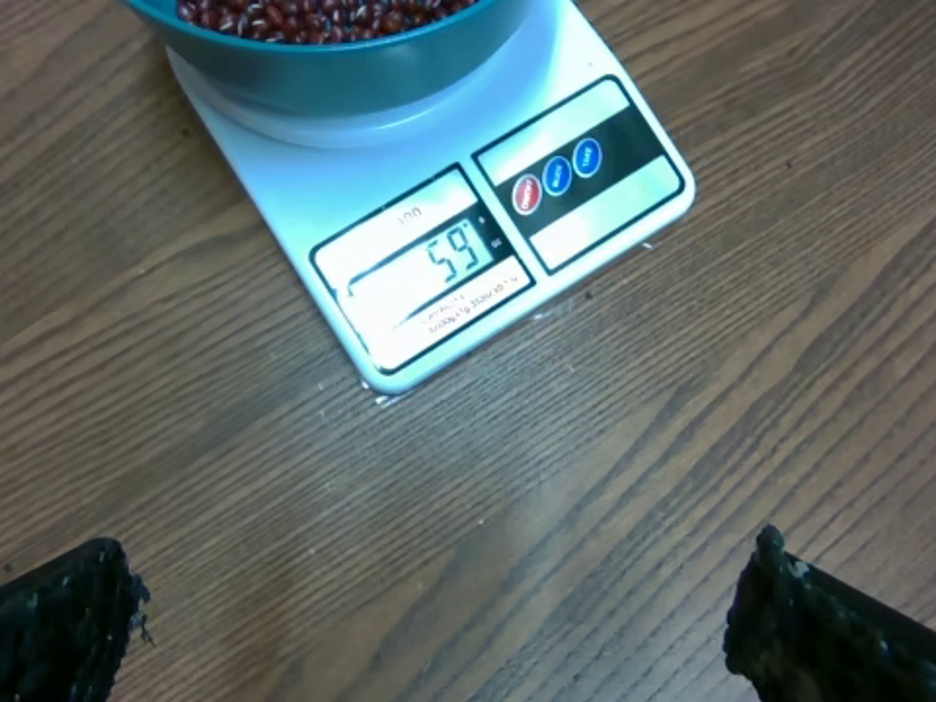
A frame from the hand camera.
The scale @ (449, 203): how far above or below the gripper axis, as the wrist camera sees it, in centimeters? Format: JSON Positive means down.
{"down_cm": -1.8}

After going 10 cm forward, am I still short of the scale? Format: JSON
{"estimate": true}

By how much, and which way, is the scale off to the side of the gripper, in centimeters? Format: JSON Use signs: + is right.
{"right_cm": 0.2}

